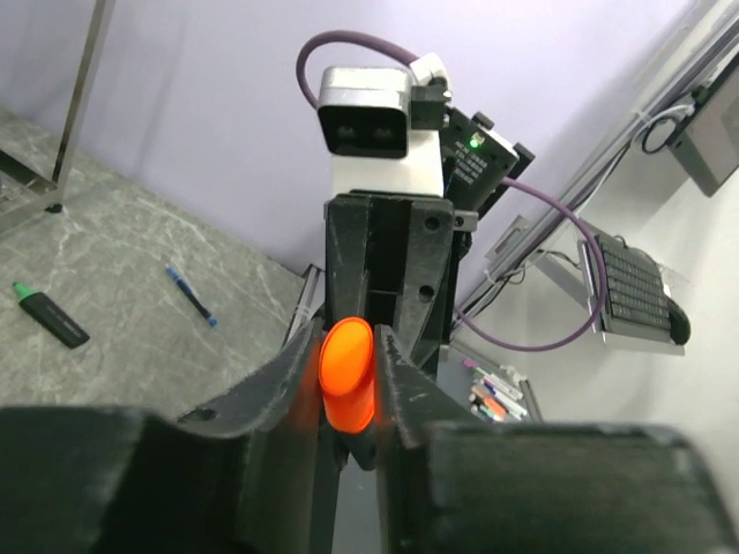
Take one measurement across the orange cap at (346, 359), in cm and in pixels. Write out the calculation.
Physical size ≈ 3.9 cm
Edges: (346, 319), (346, 432)
Apparent size = 432 - 319 = 113 px
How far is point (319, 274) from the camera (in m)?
0.880
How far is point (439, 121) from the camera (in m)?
0.216
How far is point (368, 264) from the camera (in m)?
0.229
